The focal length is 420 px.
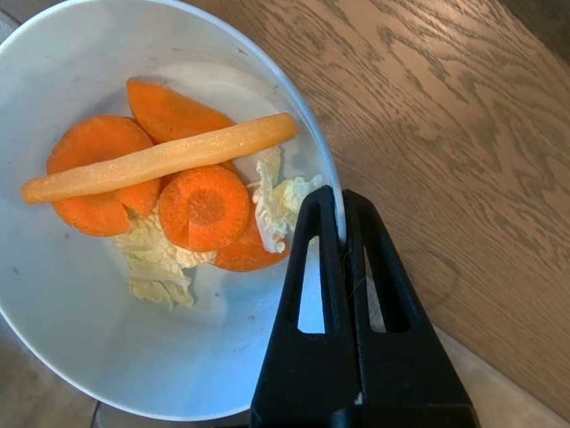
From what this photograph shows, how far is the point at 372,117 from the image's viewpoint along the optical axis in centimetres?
61.8

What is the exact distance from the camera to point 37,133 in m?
0.141

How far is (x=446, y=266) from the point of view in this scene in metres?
0.703

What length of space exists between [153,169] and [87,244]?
49 millimetres

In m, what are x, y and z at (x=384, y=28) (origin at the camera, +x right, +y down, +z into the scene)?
(0.135, -0.252, 0.567)

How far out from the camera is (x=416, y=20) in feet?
1.825

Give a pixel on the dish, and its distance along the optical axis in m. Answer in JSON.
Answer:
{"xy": [46, 286], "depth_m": 0.148}

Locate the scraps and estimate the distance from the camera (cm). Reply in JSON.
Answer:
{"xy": [171, 189], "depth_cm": 14.2}

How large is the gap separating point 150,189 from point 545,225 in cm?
68.0

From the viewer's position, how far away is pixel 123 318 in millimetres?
157

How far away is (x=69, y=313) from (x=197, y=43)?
10.1cm

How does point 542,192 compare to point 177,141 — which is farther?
point 542,192

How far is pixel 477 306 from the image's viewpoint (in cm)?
72.7

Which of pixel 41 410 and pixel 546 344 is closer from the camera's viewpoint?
pixel 546 344

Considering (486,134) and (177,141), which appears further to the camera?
(486,134)

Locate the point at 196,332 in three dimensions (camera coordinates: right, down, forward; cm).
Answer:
(-3.3, 4.4, 15.6)

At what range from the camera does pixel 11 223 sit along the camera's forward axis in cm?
14.3

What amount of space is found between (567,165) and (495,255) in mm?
176

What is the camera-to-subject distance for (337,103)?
61.8cm
